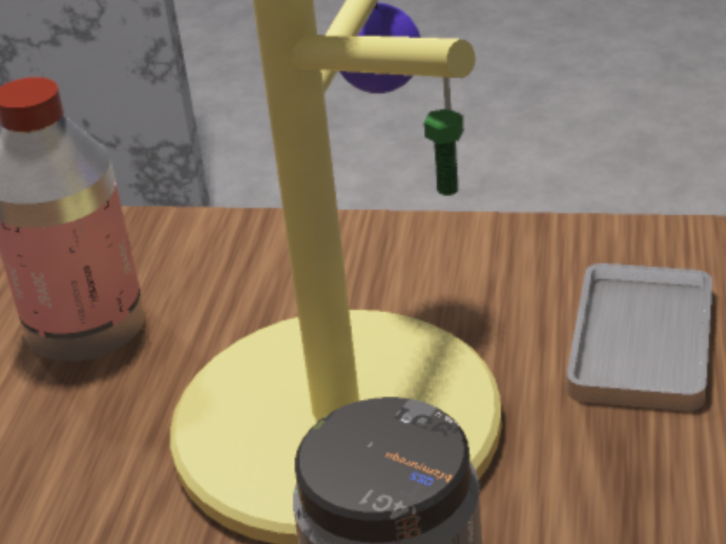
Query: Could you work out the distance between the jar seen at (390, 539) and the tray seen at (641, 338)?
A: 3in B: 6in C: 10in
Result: C
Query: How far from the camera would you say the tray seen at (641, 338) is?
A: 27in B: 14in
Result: A
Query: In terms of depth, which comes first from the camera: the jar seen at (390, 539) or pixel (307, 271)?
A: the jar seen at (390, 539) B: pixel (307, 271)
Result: A
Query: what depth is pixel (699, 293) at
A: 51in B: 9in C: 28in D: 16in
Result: C
